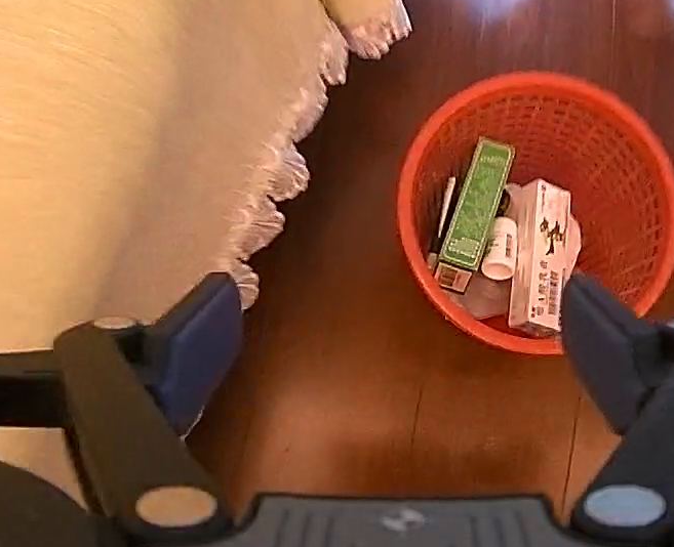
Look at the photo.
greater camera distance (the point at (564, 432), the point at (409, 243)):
The point at (564, 432)
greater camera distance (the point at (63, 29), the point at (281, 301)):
The point at (281, 301)
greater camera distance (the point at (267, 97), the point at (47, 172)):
The point at (267, 97)
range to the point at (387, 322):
71 centimetres
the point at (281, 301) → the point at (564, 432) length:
29 centimetres
